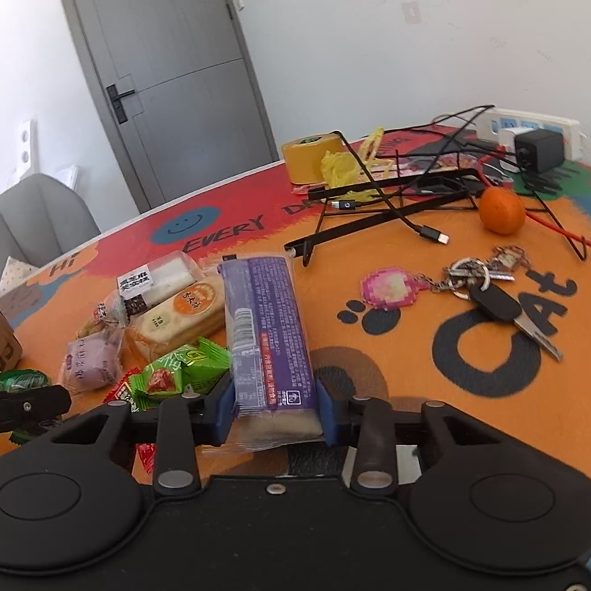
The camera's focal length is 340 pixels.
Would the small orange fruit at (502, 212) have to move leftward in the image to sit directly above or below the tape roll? yes
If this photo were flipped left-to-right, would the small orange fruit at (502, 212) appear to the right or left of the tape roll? left
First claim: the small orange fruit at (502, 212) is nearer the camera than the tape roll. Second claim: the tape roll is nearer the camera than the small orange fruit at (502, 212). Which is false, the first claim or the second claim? the second claim
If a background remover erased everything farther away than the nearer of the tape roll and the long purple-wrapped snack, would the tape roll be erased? yes
